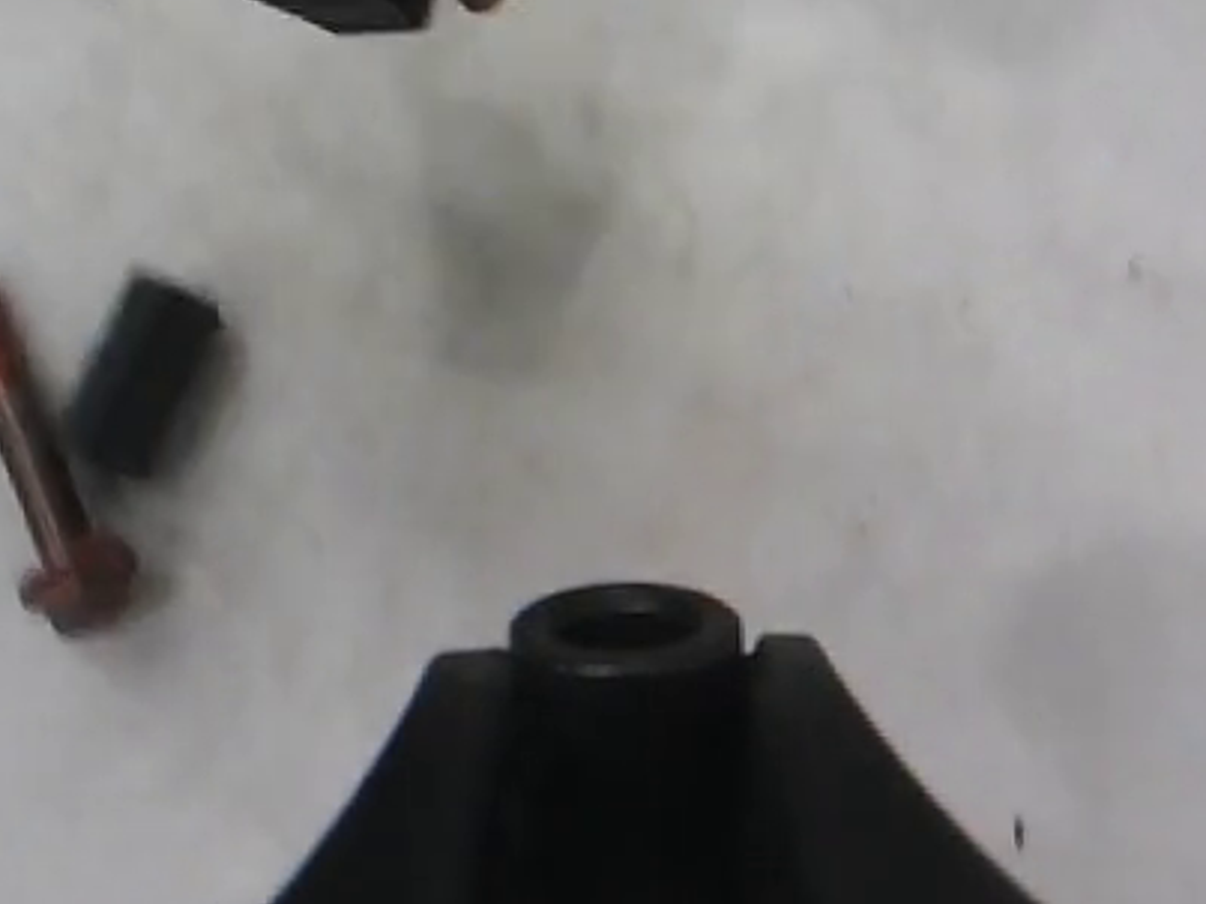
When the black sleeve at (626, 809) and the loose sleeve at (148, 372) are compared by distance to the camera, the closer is the black sleeve.
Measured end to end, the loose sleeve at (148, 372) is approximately 34 mm.
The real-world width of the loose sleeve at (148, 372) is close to 18 mm.
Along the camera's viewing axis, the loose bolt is 231 mm out.
